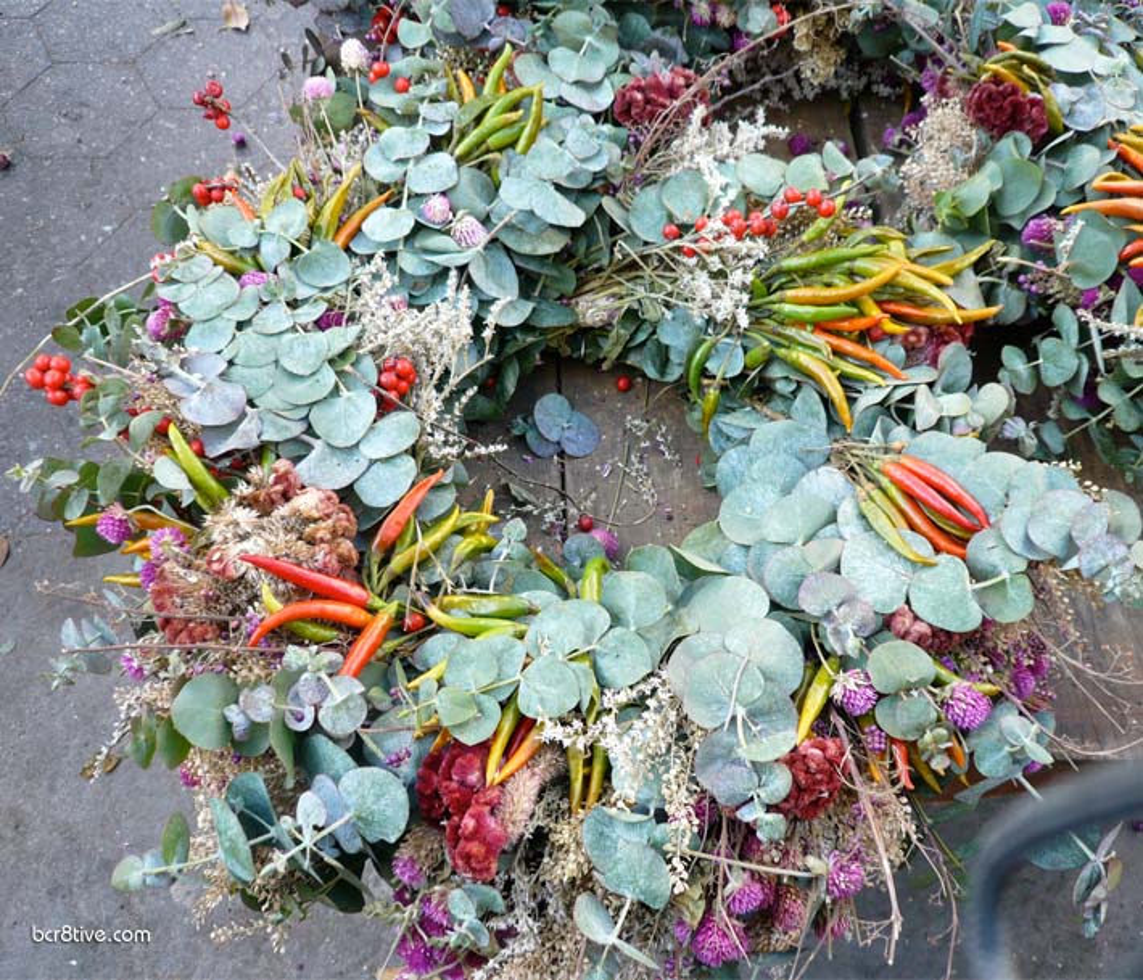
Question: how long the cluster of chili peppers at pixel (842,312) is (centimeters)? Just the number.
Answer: 21

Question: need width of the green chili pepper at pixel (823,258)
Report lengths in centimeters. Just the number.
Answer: 1

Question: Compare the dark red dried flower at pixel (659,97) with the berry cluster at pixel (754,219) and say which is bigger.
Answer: berry cluster

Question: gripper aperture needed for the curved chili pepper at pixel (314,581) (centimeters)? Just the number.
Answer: 1

